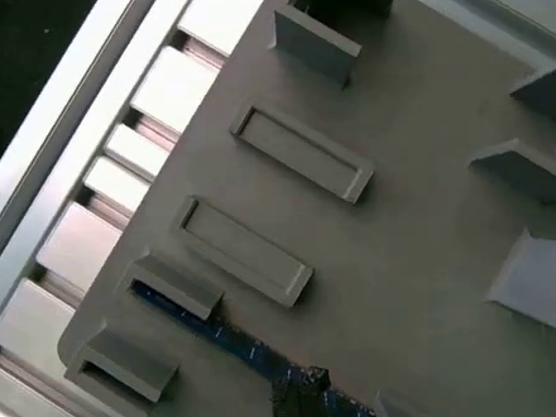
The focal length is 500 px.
Where along the depth axis is the spot at (73,260), counting from the camera in metres? Number only.
Answer: 0.215
How far is the spot at (195,23) from where the picture was taken in metres? Number only.
Answer: 0.214
Distance between the spot at (456,63) and the spot at (116,27) please
Use metres. Number only.
Answer: 0.146
what is distance of the spot at (116,27) to the camera
Use metres. Number only.
Answer: 0.214
What is the true 3D distance from the spot at (73,260) to the spot at (195,23) in metres? Number only.
Answer: 0.116
